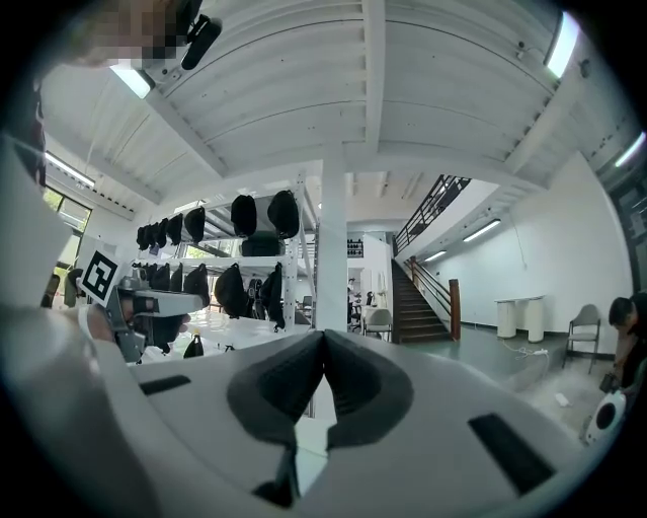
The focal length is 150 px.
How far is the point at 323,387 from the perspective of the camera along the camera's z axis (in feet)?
2.956

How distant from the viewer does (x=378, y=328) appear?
2310 mm

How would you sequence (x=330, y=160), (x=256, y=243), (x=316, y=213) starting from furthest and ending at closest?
(x=330, y=160) > (x=316, y=213) > (x=256, y=243)

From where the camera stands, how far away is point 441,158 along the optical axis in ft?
4.061

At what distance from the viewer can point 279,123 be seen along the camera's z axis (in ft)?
3.938

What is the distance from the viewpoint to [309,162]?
1469 millimetres

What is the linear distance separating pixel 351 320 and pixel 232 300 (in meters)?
4.172

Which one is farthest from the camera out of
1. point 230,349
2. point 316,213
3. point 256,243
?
point 316,213

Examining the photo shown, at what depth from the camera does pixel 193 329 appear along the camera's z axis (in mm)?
682

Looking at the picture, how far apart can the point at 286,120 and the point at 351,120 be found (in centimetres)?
65.3

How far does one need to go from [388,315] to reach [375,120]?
8.259ft

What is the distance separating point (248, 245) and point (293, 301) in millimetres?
539

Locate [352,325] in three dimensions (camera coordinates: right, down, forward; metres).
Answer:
(0.843, 1.921, 4.134)

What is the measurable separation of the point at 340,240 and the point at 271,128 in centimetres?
140.0

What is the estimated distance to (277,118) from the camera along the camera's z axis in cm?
114.3

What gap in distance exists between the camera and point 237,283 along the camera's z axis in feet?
2.183

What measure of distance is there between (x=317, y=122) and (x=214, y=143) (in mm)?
1239

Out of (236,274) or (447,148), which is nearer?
(236,274)

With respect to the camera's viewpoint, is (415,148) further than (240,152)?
No

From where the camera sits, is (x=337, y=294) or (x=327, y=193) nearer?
(x=337, y=294)

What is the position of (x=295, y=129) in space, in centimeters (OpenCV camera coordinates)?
(-29.3, -135.1, 128.4)

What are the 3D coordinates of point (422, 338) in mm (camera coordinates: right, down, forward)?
(1963, 1568, 2516)

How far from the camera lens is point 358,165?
140.2 centimetres
